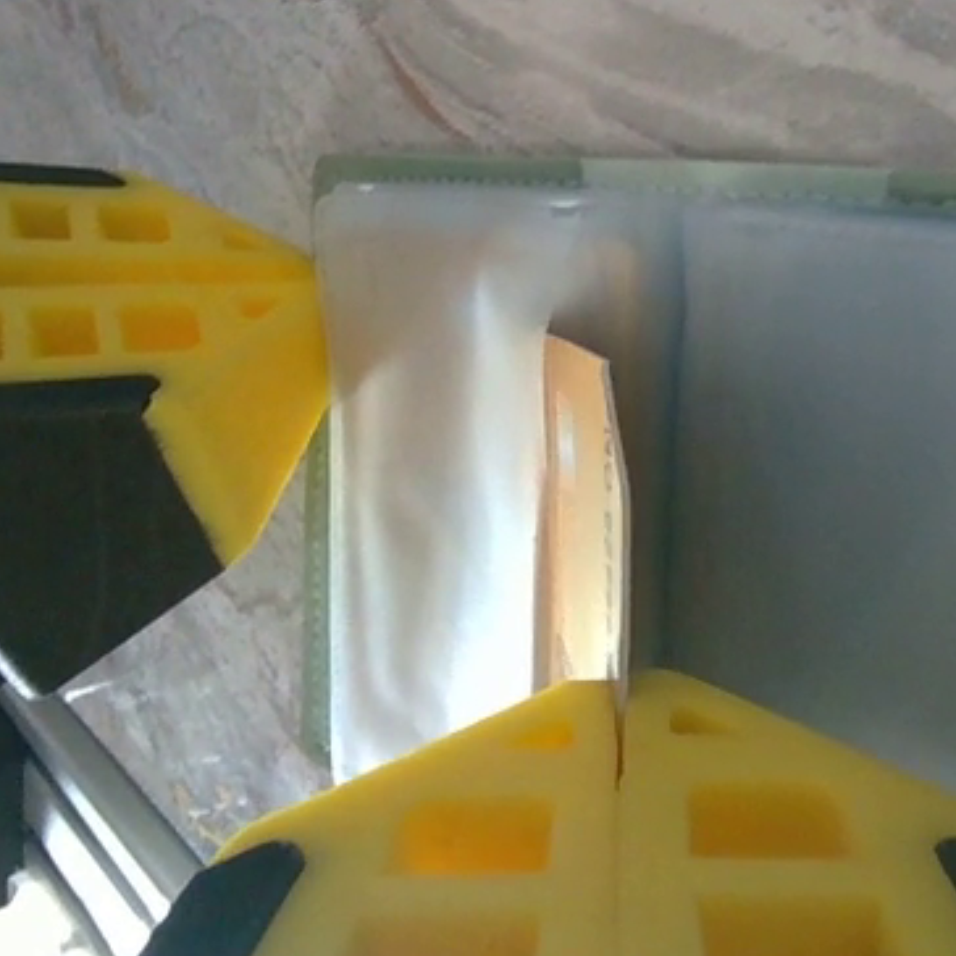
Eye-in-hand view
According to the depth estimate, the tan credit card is 12.5 centimetres from the camera.
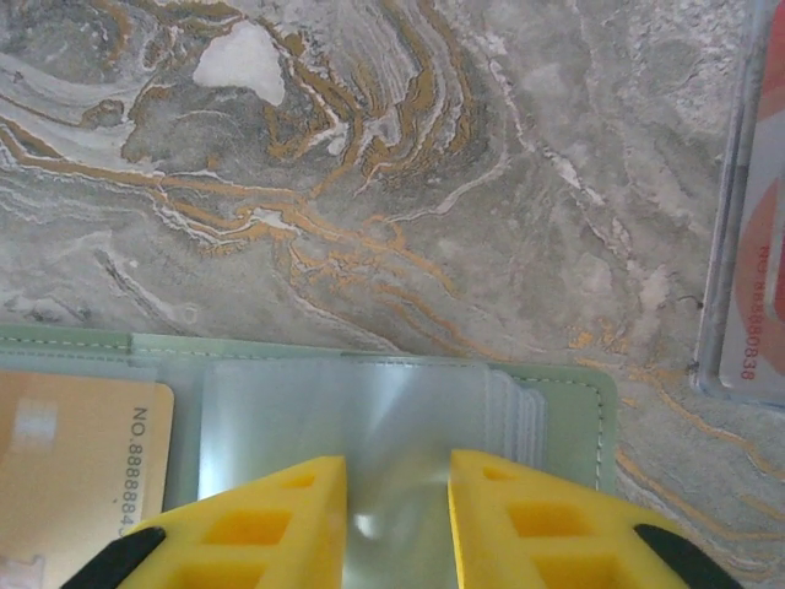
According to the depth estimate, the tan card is 10.2 centimetres from the camera.
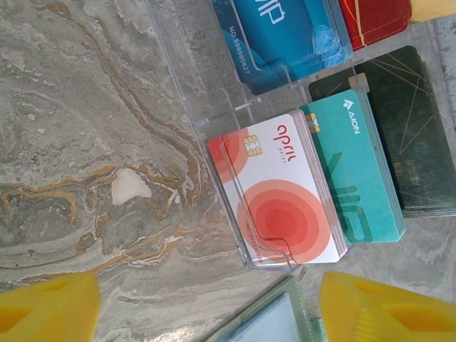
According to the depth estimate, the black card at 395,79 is 15.1 centimetres from the camera.
